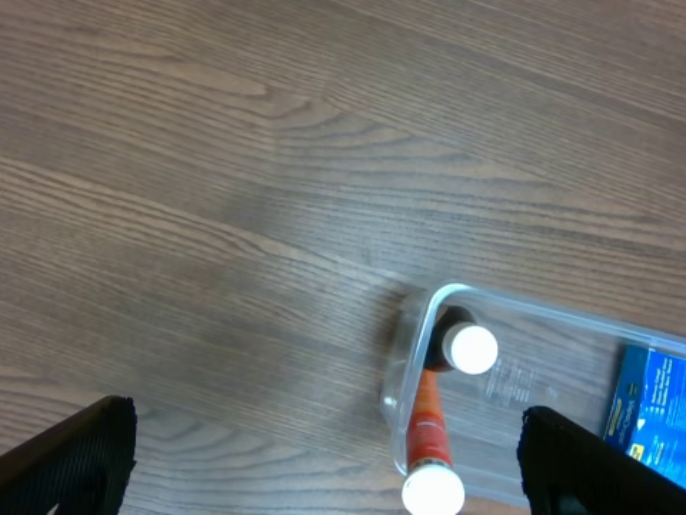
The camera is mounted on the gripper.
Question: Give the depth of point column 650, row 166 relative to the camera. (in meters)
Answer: Around 0.434 m.

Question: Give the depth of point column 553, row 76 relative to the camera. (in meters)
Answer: Around 0.425 m.

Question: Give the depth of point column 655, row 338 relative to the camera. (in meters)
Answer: Around 0.420 m.

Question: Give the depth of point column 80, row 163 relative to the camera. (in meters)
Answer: Around 0.369 m.

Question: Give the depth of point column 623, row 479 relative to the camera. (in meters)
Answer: Around 0.065 m.

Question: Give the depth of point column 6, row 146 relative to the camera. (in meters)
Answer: Around 0.362 m.

